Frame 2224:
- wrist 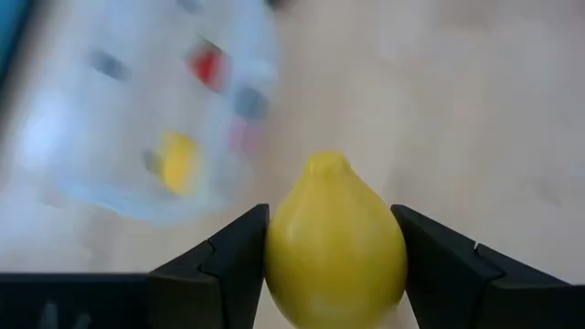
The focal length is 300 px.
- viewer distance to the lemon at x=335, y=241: 0.08 m
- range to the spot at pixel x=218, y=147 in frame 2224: 0.25 m
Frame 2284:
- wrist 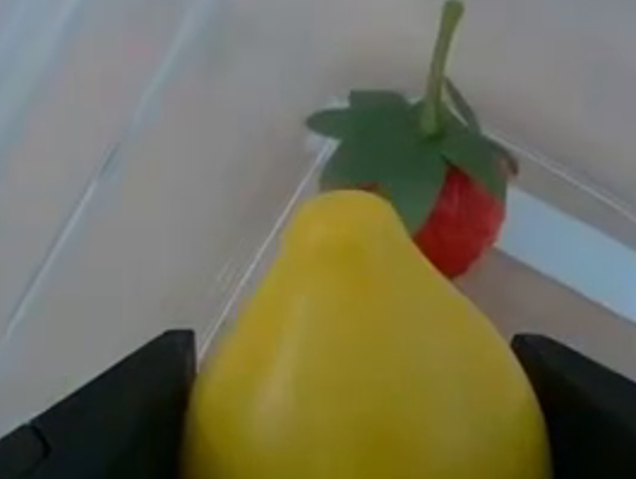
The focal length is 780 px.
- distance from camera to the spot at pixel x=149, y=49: 0.16 m
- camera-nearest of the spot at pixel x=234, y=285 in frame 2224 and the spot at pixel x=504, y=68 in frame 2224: the spot at pixel x=234, y=285 in frame 2224
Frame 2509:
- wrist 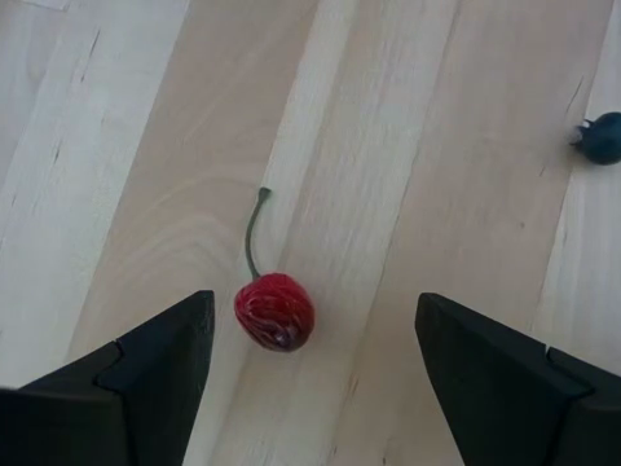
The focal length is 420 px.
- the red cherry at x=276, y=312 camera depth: 0.12 m
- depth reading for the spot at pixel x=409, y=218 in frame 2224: 0.09 m
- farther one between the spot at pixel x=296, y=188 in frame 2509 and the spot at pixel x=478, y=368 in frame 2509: the spot at pixel x=296, y=188 in frame 2509
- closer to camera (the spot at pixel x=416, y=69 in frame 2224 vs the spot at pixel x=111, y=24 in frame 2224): the spot at pixel x=416, y=69 in frame 2224
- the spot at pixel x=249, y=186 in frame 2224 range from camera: 0.23 m
